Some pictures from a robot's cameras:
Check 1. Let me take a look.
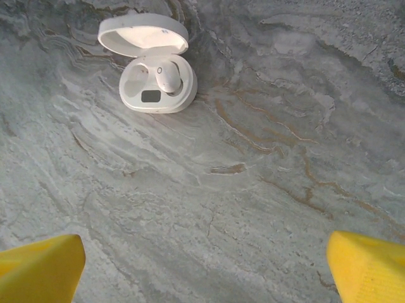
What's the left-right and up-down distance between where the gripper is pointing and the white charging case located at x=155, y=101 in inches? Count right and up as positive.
(-1.3, 1.2)

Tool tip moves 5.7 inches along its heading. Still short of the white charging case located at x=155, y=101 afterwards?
no

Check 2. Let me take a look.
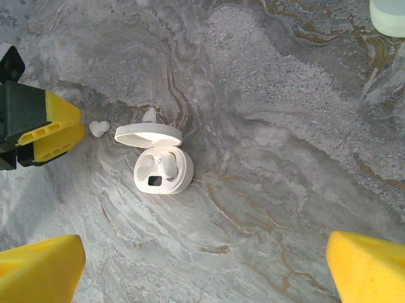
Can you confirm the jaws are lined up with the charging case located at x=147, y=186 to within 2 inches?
no

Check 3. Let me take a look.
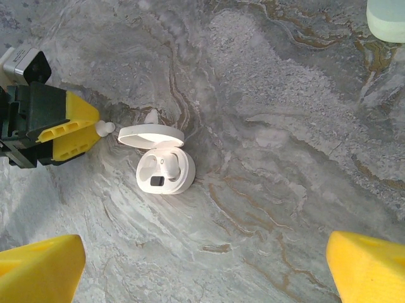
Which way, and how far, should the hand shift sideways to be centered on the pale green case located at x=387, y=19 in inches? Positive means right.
4.1

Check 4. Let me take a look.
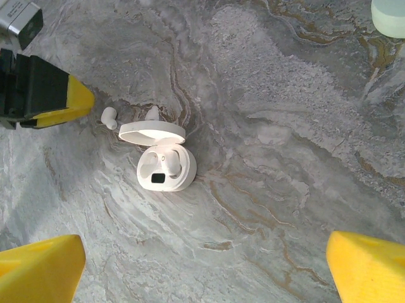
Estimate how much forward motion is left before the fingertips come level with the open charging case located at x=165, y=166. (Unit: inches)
4.2

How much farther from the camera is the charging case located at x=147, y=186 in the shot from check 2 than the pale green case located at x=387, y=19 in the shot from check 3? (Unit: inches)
2.8

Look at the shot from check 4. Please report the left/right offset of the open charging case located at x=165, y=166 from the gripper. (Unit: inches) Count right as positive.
-1.2

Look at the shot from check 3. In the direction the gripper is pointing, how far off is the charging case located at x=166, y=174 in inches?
4.2

